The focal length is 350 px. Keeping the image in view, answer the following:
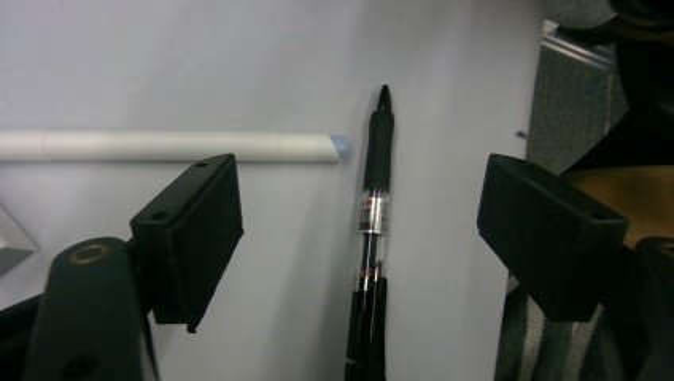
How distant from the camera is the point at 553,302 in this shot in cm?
7.7

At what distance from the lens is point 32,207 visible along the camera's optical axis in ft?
0.442

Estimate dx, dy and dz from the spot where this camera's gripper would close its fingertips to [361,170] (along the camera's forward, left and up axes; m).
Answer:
(0.045, -0.001, 0.015)

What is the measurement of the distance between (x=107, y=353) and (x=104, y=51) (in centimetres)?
15.6

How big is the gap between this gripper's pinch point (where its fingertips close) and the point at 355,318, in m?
0.049

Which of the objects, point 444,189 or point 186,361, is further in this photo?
point 444,189

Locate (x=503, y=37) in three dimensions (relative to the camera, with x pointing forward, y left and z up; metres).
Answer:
(0.188, -0.092, 0.084)

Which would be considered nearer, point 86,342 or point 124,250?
point 86,342

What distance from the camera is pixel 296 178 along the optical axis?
15.2 cm

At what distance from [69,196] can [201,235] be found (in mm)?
95

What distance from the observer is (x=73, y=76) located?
5.93 inches

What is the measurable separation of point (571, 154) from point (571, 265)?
42.94 inches

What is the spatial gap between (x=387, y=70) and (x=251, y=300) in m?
0.125

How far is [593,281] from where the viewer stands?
0.073 metres

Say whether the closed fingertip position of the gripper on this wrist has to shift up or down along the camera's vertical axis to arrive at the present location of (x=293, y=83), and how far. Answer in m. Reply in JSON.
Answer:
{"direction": "up", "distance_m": 0.057}

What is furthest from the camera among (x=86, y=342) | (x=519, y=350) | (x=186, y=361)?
(x=519, y=350)

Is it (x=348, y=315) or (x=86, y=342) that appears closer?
(x=86, y=342)

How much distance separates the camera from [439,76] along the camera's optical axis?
6.91 inches

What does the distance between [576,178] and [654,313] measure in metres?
0.264

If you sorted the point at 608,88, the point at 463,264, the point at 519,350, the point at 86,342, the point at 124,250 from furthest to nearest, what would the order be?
the point at 608,88, the point at 519,350, the point at 463,264, the point at 124,250, the point at 86,342

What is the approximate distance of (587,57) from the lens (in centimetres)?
106.1

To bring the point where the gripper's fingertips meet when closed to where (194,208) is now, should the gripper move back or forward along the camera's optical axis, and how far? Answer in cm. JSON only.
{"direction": "back", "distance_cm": 3.6}

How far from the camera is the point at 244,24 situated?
16.9 centimetres

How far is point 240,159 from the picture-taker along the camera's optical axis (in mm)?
146

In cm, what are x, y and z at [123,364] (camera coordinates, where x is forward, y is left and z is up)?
(4.6, 2.9, -2.4)

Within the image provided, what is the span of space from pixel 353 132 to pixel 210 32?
85 mm

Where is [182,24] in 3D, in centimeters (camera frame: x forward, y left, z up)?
(16.5, 7.4, 8.0)
